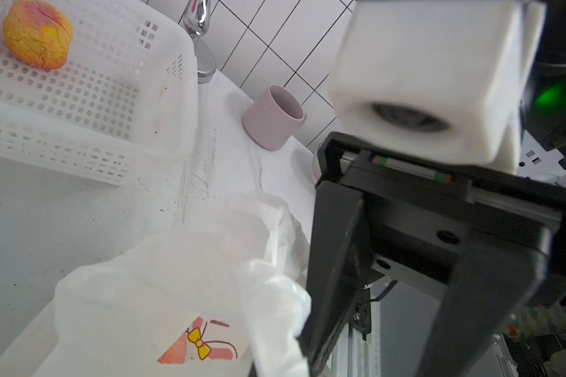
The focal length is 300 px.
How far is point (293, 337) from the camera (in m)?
0.085
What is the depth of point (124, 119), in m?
0.419
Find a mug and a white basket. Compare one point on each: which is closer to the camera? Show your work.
Mug: at (275, 116), depth ≈ 55.9 cm
White basket: at (100, 118), depth ≈ 39.6 cm
Comparison: 39.6 < 55.9
Answer: white basket
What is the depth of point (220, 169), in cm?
48.7
